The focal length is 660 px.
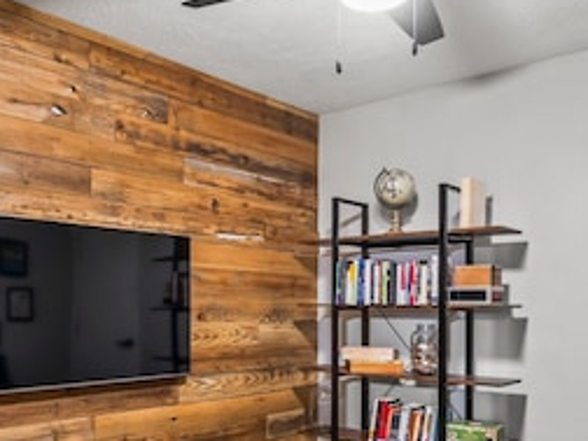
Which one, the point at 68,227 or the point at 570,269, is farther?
the point at 570,269

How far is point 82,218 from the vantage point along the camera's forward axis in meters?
3.03

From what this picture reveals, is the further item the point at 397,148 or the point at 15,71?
the point at 397,148

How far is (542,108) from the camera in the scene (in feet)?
11.7

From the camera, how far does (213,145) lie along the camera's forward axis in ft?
12.2

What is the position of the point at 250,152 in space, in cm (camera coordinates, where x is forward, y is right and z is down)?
(397, -26, -37)

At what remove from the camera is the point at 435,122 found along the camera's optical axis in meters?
3.96

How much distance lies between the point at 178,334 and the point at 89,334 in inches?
22.6

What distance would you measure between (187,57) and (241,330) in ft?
4.93

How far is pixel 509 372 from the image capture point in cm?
350

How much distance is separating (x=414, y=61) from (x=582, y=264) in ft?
4.43

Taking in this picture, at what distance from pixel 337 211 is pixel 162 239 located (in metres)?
1.12

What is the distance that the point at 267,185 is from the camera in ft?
13.3

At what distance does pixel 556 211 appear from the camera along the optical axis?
3.47m

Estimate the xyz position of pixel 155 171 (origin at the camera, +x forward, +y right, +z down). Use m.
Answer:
(3.39, -0.71, -0.23)

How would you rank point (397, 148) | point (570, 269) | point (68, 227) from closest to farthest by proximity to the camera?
point (68, 227), point (570, 269), point (397, 148)

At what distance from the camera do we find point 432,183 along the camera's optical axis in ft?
12.9

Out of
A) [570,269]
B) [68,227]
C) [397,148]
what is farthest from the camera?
[397,148]

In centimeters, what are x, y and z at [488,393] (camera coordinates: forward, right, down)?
(356, 108, 97)

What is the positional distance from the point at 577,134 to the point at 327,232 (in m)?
1.60

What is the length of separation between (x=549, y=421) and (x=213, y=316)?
1868 mm

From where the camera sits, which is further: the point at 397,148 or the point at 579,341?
the point at 397,148

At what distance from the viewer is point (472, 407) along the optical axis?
3560 millimetres
